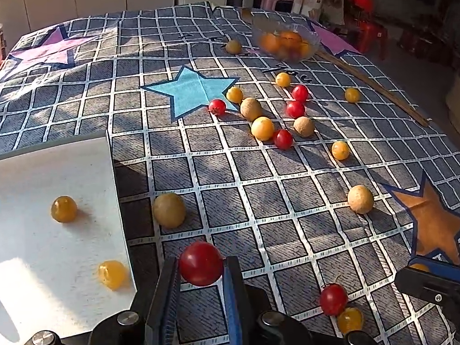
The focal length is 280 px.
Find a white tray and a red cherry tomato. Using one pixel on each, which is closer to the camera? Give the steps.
White tray: pixel (17, 165), depth ≈ 22.3 cm
Red cherry tomato: pixel (200, 263), depth ≈ 11.6 cm
Comparison: 11.6 < 22.3
Closer: red cherry tomato
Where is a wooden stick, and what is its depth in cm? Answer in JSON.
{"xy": [376, 85], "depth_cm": 40.6}
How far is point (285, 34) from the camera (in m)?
0.390
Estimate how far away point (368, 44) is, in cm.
176.3
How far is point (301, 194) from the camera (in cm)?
25.1
